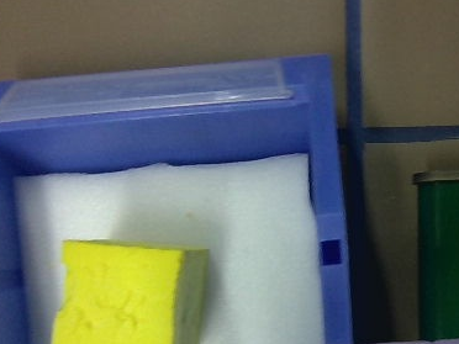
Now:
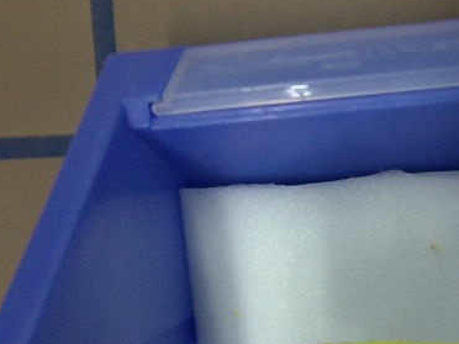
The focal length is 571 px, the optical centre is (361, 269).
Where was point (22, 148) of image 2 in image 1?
out of view
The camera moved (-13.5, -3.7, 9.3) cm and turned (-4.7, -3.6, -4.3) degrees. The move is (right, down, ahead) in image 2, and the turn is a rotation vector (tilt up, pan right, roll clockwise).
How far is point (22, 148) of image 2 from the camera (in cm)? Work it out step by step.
Same point in image 1: out of view, so can't triangulate
Depth ≈ 28.2 cm
